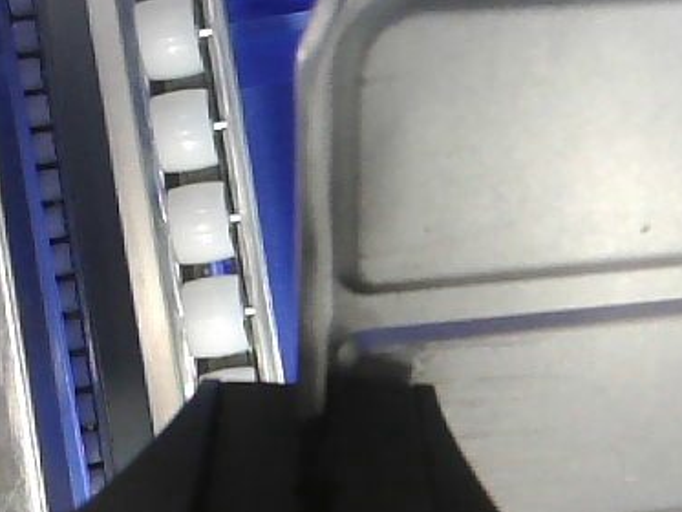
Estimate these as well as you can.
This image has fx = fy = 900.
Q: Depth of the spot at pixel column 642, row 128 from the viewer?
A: About 0.134 m
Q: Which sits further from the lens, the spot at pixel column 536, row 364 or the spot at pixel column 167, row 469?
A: The spot at pixel column 536, row 364
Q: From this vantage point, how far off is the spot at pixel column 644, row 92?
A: About 0.131 m
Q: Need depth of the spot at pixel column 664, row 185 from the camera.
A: About 0.138 m
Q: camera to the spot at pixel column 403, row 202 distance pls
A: About 0.128 m
